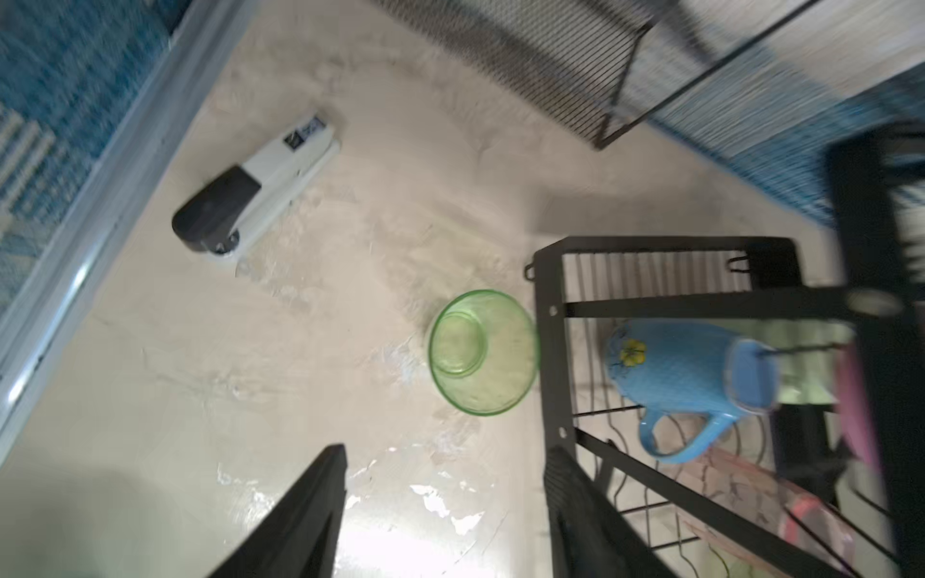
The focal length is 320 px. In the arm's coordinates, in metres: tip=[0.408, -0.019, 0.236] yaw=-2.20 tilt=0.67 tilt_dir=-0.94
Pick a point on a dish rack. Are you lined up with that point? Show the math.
Dish rack: at (612, 266)
Spot straight below the gripper: (392, 378)
Gap right in the image ~ 0.244 m
Gap up in the image ~ 0.110 m
Image right, in the arm's axes = (cos(yaw), sin(yaw)) = (cos(-2.20), sin(-2.20)) = (-0.589, -0.808)
Image up, in the arm's axes = (-sin(yaw), cos(yaw)) = (0.808, -0.589)
Move = gap right * image right + gap up * image up = 0.244 * (-0.589, -0.808) + 0.110 * (0.808, -0.589) = (-0.055, -0.262) m
New position = tip + move = (0.408, -0.019) + (-0.055, -0.262) = (0.353, -0.281) m
Distance to move = sqrt((-0.055)**2 + (-0.262)**2) = 0.268 m
Lined up (within 0.02 m)? 0.268 >= 0.02, so no
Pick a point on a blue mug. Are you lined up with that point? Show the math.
Blue mug: at (682, 366)
Spot straight below the gripper: (392, 378)
Gap right in the image ~ 0.217 m
Gap up in the image ~ 0.012 m
Image right, in the arm's axes = (cos(yaw), sin(yaw)) = (cos(-2.20), sin(-2.20)) = (-0.589, -0.808)
Image up, in the arm's axes = (-sin(yaw), cos(yaw)) = (0.808, -0.589)
Move = gap right * image right + gap up * image up = 0.217 * (-0.589, -0.808) + 0.012 * (0.808, -0.589) = (-0.118, -0.182) m
New position = tip + move = (0.408, -0.019) + (-0.118, -0.182) = (0.290, -0.201) m
Distance to move = sqrt((-0.118)**2 + (-0.182)**2) = 0.217 m
Lined up (within 0.02 m)? 0.217 >= 0.02, so no
